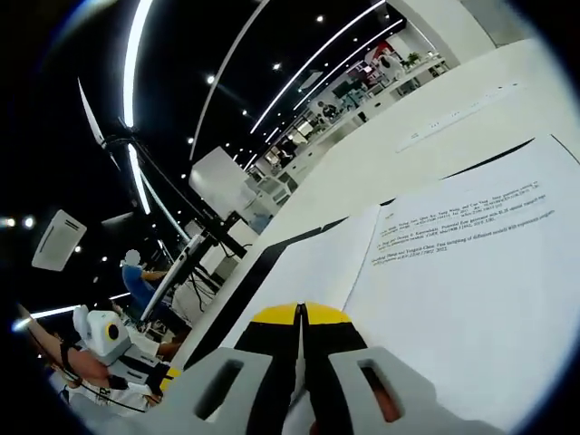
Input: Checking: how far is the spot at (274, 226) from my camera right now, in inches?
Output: 21.2 inches.
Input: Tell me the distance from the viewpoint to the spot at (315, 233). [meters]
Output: 0.281 meters.
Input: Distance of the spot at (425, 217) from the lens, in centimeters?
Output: 12.0 centimeters.
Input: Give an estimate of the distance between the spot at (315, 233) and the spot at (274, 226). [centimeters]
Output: 27.3 centimeters.
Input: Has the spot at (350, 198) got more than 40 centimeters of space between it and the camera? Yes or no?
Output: No.
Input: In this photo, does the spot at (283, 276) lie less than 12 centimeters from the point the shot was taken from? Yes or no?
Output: No.
